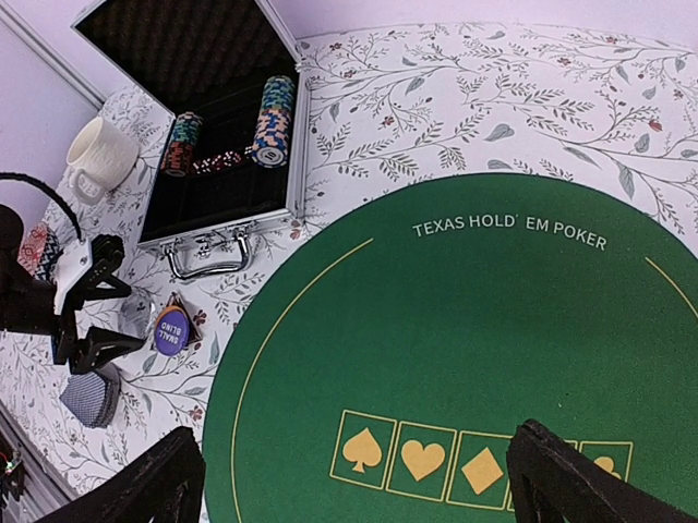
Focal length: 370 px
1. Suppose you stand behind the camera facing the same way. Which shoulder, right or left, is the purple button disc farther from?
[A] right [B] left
[A]
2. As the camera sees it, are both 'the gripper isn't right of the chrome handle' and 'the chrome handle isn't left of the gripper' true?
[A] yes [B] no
[B]
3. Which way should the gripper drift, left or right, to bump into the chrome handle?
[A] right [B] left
[B]
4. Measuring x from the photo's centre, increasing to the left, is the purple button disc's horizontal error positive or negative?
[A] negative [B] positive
[B]
